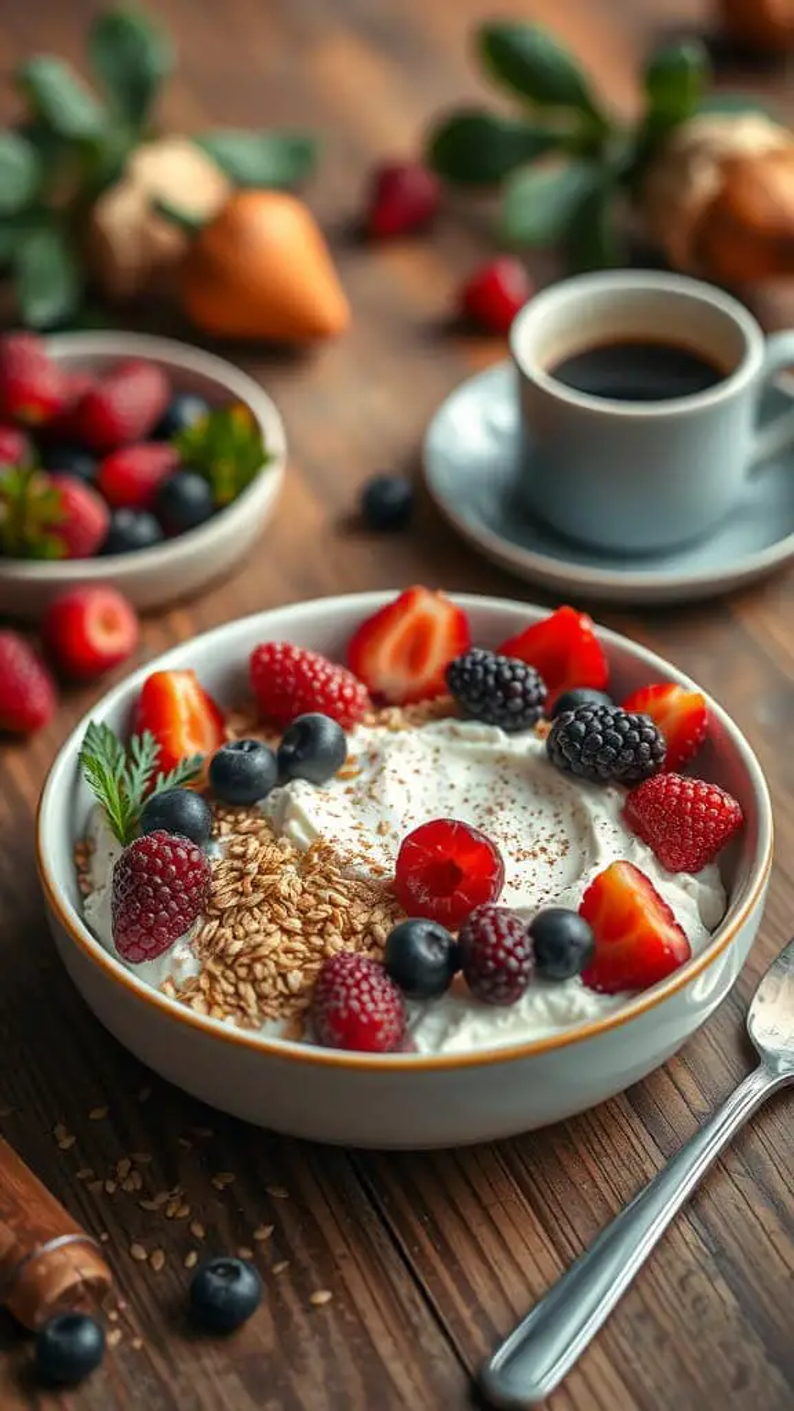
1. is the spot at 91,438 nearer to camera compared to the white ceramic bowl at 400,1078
No.
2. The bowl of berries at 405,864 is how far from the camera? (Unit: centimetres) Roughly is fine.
56 cm.
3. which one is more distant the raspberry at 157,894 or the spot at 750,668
The spot at 750,668.
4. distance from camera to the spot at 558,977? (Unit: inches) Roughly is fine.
21 in.
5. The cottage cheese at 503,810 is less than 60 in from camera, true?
Yes.
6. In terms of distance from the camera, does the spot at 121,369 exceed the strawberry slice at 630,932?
Yes.
